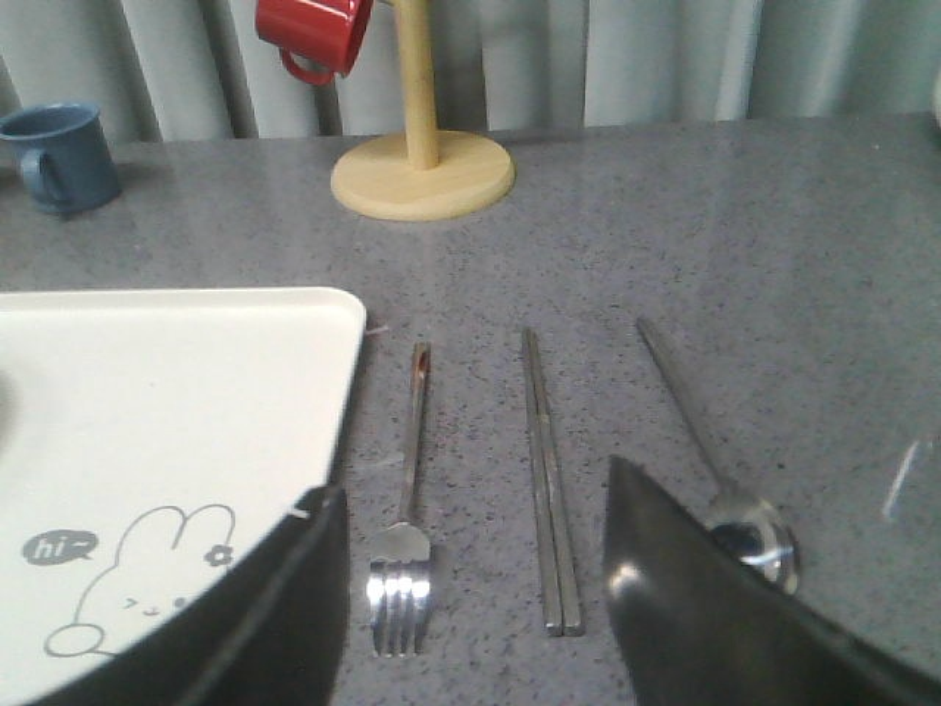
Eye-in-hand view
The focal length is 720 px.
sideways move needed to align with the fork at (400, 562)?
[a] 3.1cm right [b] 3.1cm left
b

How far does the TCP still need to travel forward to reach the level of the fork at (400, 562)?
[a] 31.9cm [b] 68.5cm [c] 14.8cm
c

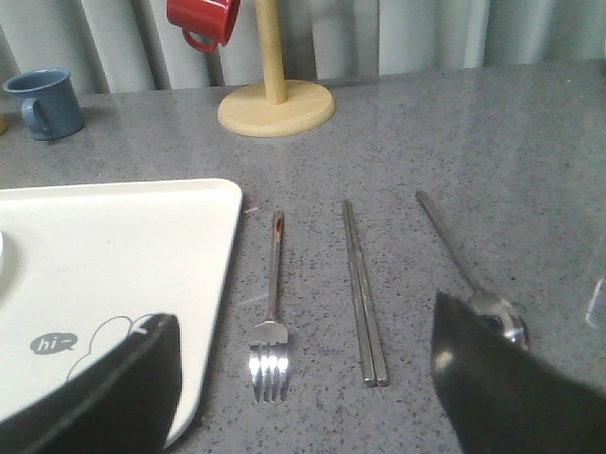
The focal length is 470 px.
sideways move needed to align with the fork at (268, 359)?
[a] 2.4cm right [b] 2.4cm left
b

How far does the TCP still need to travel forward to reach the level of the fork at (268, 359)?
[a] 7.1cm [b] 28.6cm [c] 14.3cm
c

